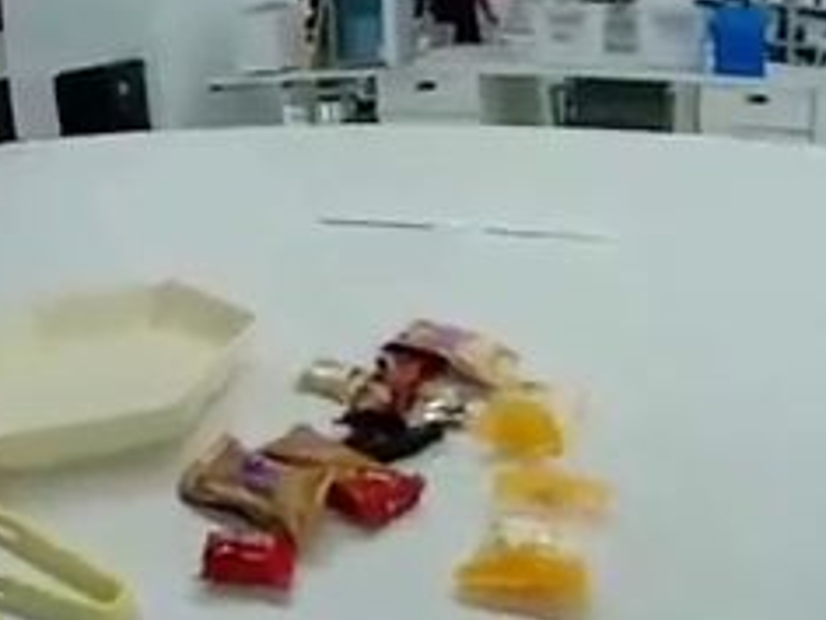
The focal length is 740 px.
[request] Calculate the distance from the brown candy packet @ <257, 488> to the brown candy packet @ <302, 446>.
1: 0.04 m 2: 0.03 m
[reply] 1
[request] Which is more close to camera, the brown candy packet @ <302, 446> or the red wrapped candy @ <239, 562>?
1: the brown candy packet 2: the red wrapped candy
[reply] 2
